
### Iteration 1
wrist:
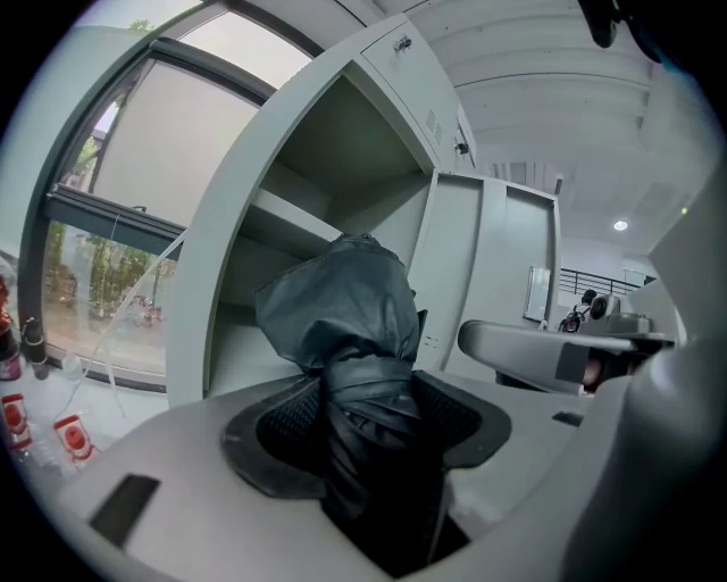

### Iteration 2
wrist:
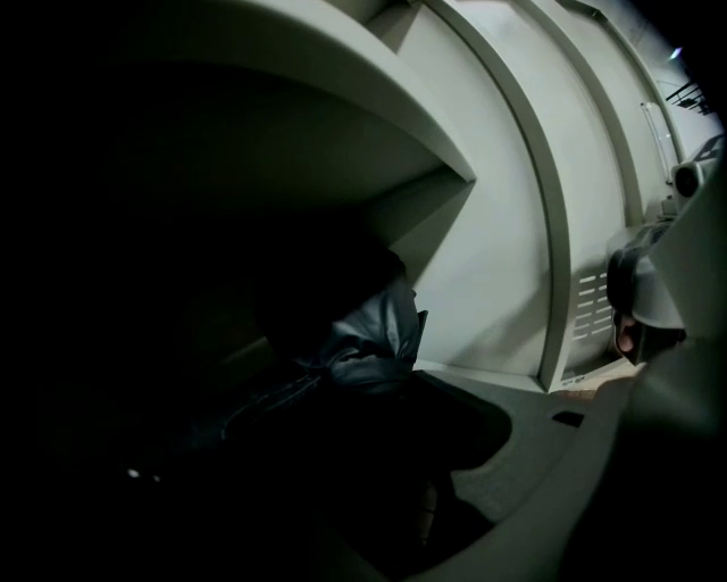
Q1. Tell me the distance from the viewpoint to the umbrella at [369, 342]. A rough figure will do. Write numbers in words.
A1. ninety-nine millimetres

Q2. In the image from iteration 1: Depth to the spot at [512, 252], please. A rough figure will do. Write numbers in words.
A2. two hundred thirty-seven millimetres

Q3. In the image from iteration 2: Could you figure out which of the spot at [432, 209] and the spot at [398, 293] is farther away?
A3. the spot at [432, 209]

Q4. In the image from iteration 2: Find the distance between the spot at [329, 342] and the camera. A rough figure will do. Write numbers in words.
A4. ninety-five millimetres

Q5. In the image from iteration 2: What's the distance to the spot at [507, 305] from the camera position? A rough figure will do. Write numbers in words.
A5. one hundred twenty-five millimetres

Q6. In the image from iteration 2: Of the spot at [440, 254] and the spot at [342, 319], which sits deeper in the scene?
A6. the spot at [440, 254]

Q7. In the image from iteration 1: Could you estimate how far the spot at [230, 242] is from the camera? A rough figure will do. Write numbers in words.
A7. one hundred five millimetres

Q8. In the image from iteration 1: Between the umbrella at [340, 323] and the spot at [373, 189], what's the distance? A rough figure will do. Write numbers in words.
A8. four hundred fifty-five millimetres

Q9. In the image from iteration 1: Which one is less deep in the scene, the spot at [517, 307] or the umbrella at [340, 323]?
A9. the umbrella at [340, 323]

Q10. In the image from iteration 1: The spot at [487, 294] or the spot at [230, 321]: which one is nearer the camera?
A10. the spot at [487, 294]

